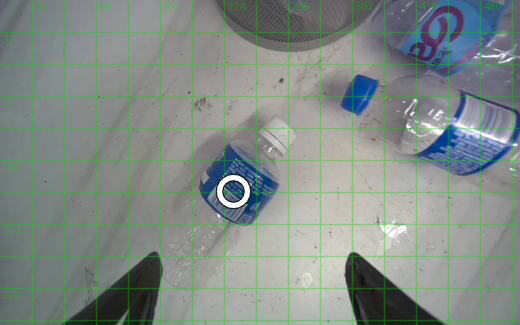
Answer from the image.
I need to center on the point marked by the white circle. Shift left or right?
Left
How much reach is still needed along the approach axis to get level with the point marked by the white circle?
2.3 inches
